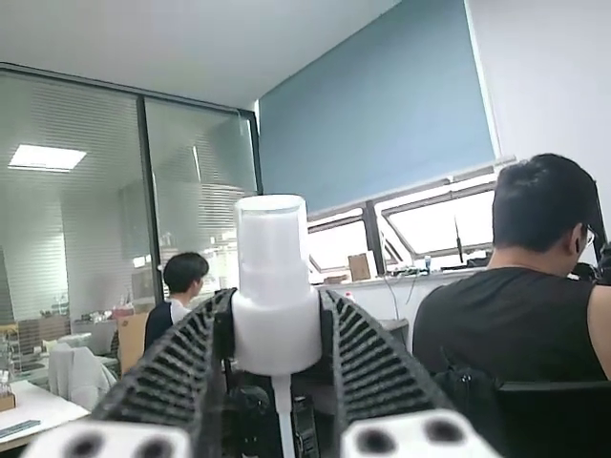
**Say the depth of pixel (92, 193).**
Depth: 278.5 centimeters.

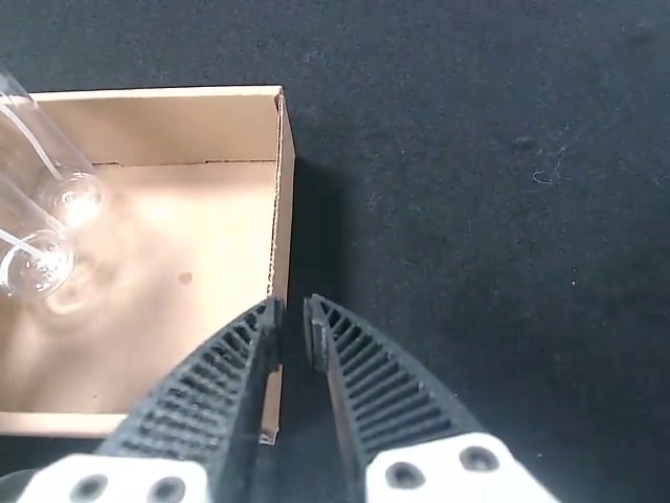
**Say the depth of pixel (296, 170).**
Depth: 25.9 centimeters.

